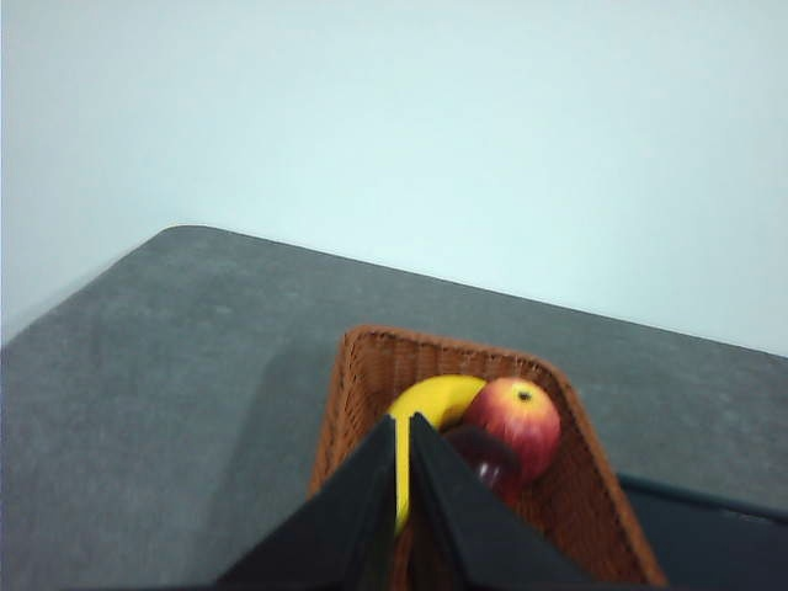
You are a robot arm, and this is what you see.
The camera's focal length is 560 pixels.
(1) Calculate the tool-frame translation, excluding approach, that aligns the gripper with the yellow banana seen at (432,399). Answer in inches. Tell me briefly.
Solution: Go 0.8in to the right and 5.9in down.
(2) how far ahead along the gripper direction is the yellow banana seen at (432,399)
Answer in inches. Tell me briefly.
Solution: 10.3in or so.
